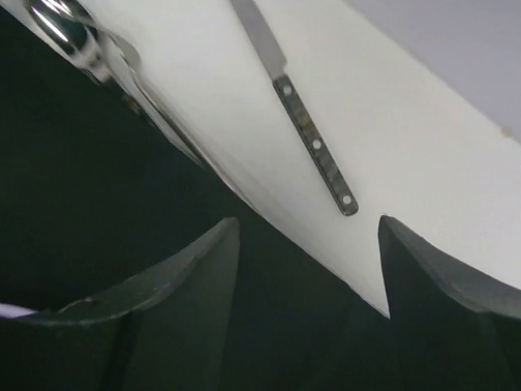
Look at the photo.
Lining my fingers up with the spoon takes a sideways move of 15.9 centimetres to the left.
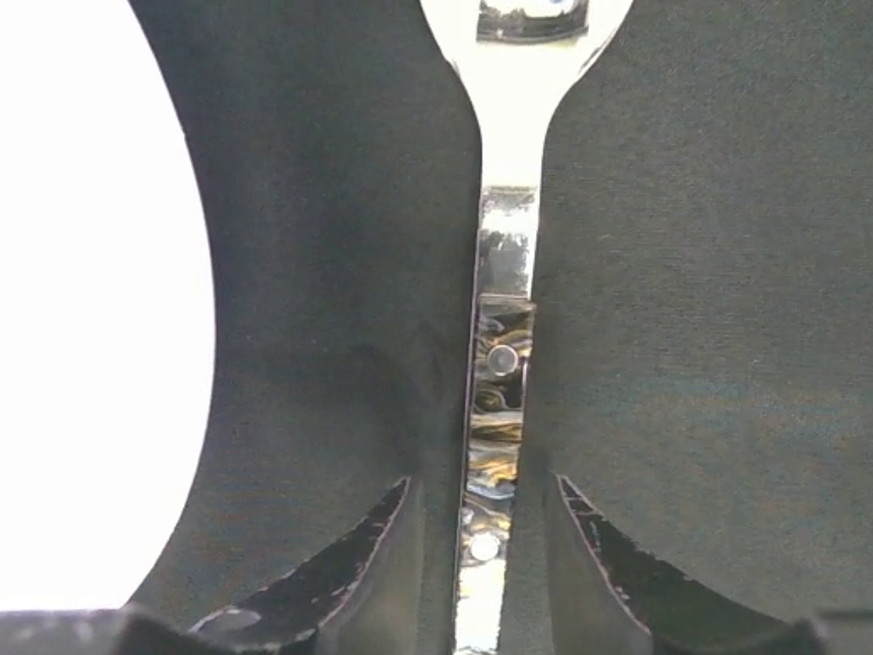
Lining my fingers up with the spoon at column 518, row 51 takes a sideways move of 0.7 centimetres to the right.
